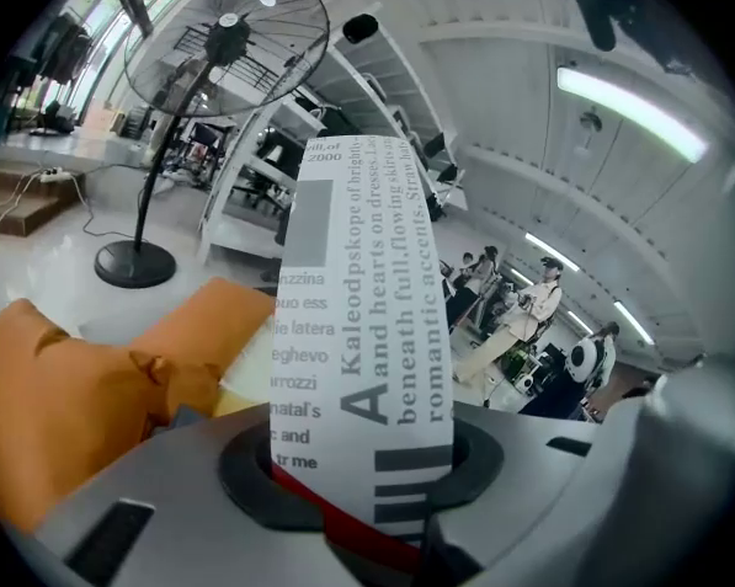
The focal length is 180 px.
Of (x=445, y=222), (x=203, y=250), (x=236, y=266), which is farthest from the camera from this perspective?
(x=445, y=222)

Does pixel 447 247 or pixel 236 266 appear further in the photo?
pixel 447 247

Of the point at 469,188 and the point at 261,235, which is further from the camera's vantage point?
the point at 469,188

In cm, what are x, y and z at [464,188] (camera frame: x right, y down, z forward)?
(219.6, -236.3, 363.5)

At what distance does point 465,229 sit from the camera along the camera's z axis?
15.725 ft

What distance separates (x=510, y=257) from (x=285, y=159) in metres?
6.274

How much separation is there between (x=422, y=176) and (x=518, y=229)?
3568 mm

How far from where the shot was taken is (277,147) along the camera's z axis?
140.2 centimetres

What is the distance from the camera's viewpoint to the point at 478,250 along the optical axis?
4686 millimetres

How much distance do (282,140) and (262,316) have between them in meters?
1.854

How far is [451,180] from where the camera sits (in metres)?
1.787

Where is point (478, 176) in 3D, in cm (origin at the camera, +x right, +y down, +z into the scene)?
(212.3, -224.0, 294.4)

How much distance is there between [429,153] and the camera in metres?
1.504

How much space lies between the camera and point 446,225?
4.988 meters

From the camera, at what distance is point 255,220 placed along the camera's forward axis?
1.519 m

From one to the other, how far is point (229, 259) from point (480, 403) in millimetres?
2569

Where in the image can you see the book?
[361,291]

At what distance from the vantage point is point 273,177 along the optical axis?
0.905 metres
